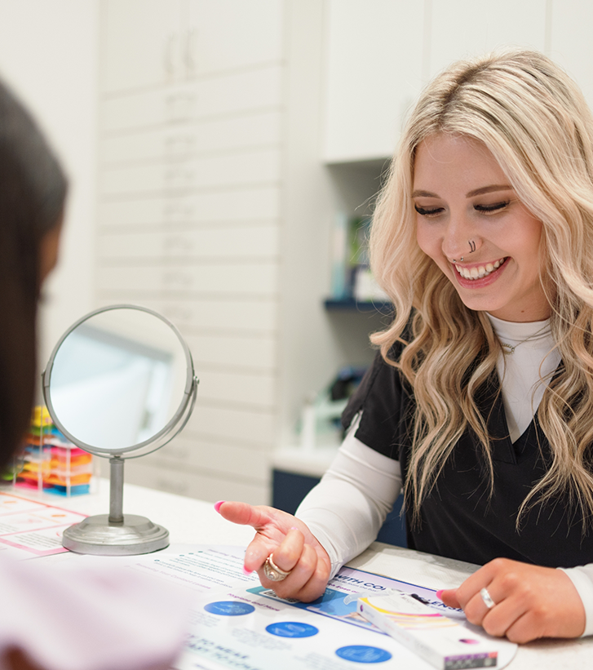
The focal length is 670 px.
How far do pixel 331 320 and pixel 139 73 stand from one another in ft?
4.09

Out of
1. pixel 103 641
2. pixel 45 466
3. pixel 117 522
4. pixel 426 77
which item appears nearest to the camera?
pixel 103 641

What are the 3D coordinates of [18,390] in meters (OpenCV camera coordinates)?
(-0.13, 0.03, 0.31)

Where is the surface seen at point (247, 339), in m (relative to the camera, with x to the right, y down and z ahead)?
(-0.18, 0.01, 2.40)

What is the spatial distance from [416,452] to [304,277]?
1442 mm

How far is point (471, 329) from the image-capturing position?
1123mm

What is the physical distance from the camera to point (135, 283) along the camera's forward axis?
8.88ft

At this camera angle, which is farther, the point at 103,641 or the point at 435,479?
the point at 435,479

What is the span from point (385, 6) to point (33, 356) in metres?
2.37

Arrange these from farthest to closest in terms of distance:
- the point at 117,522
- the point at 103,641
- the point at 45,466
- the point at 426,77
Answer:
the point at 426,77
the point at 45,466
the point at 117,522
the point at 103,641

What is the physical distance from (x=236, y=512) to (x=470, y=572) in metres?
0.34

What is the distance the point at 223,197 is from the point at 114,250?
596 millimetres

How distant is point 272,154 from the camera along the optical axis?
2.34m

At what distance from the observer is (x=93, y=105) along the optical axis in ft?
9.14

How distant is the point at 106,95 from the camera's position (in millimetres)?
2770

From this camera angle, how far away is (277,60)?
2.31m

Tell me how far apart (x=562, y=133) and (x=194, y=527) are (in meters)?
0.79

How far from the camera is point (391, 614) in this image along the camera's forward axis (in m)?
0.70

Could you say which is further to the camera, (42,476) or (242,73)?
(242,73)

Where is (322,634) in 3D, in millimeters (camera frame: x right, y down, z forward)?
(26, 302, 676)

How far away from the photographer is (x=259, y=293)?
237cm

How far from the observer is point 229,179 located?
2.44 m
